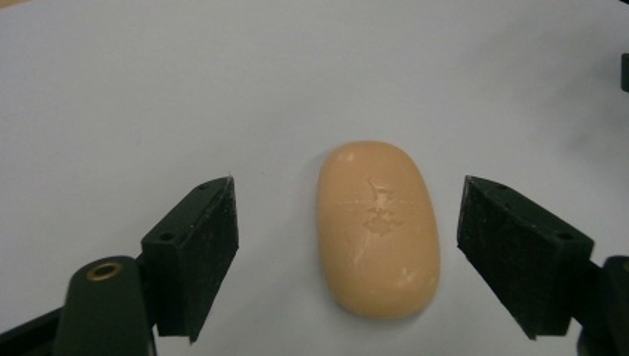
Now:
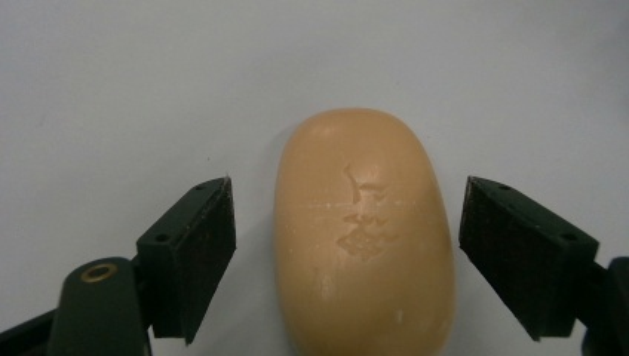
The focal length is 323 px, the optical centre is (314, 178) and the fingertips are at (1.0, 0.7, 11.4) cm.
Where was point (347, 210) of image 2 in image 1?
[369, 205]
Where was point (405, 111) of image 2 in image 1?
[406, 145]
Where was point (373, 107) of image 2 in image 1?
[382, 141]
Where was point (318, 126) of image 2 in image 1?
[346, 151]
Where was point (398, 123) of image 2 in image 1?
[401, 152]
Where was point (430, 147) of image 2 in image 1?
[424, 170]
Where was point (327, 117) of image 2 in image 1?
[352, 146]
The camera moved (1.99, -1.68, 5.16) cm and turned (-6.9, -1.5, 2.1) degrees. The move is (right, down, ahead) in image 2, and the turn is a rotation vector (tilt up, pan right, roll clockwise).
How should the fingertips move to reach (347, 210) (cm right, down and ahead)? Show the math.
Same point in image 1: (369, 205)
Lens distortion: small
Without the rotation = (369, 205) rotated by (6.9, 1.5, -2.1) degrees = (378, 164)
Disparity in y = 164 - 210 = -46 px
Pixels from centre = 164 - 178 = -14 px
Depth = (focal length × move down - pixels from centre × move ahead) / disparity = (323 × (-1.68) - (-14) × 5.16) / (-46) = (-542.64 - (-72.24)) / (-46) = -470.4 / (-46) = 10.2 cm
Right of the camera = (x - centre x) × depth / focal length = (347 - 314) × 10.2 / 323 = 1.0 cm
Down from the camera = (y - centre y) × depth / focal length = (210 - 178) × 10.2 / 323 = 1.0 cm
Offset = (right, down, depth) - fingertips = (1.0, 1.0, 10.2) - (1.0, 0.7, 11.4) = (0.0, 0.3, -1.2) cm
Between the fingers? yes
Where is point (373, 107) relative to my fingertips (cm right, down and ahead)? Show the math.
Same point in image 1: (382, 141)
Lens distortion: small, but there's too little parallax to triangulate reliably
Depth by eye ≈ 14.7 cm
Right of the camera = (x - centre x) × depth / focal length = (373 - 314) × 14.7 / 323 = 2.7 cm
Down from the camera = (y - centre y) × depth / focal length = (107 - 178) × 14.7 / 323 = -3.2 cm
Offset = (right, down, depth) - fingertips = (2.7, -3.2, 14.7) - (1.0, 0.7, 11.4) = (1.7, -3.9, 3.3) cm
Between the fingers? no
